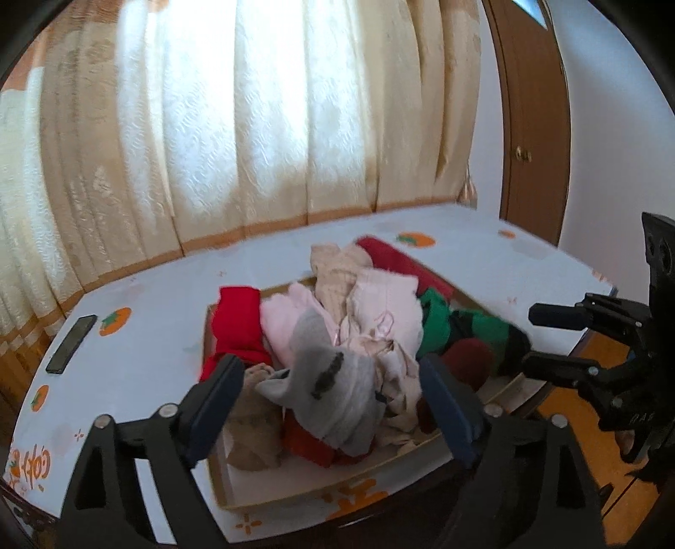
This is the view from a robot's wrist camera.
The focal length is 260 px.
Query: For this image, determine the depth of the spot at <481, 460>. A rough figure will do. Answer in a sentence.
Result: The camera is separated from the spot at <481, 460> by 5 centimeters.
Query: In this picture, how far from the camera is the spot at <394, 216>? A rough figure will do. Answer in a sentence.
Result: The depth of the spot at <394, 216> is 63 centimeters.
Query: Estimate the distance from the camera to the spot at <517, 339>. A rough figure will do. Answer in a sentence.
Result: The distance between the lens and the spot at <517, 339> is 18 centimeters.
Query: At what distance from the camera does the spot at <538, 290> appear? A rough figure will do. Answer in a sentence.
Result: The range from the camera to the spot at <538, 290> is 31 centimeters.
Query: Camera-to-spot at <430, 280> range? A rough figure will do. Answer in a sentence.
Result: The spot at <430, 280> appears at a camera distance of 27 centimeters.
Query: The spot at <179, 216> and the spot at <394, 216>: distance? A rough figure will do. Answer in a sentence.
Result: A straight line from the spot at <179, 216> to the spot at <394, 216> would be 52 centimeters long.
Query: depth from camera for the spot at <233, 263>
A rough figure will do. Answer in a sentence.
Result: The camera sees the spot at <233, 263> at a depth of 48 centimeters.
